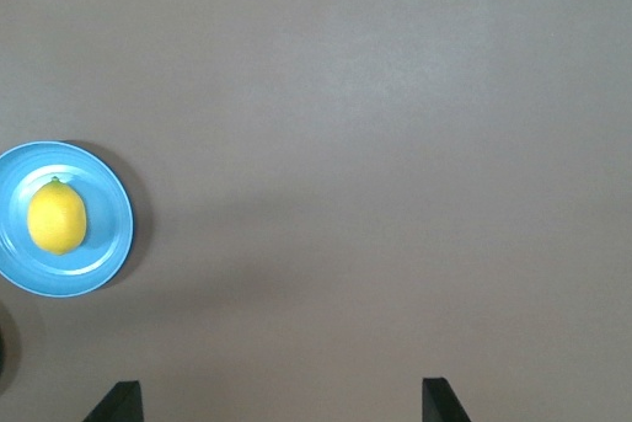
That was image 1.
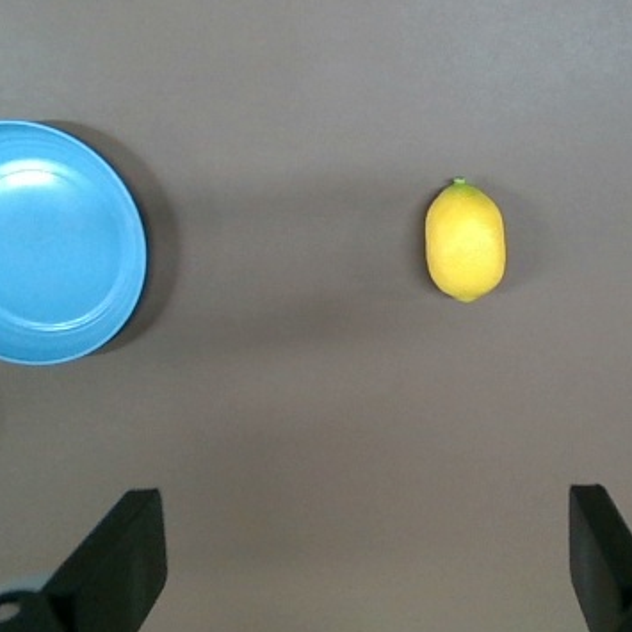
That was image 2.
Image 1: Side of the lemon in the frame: left.
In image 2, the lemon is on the right.
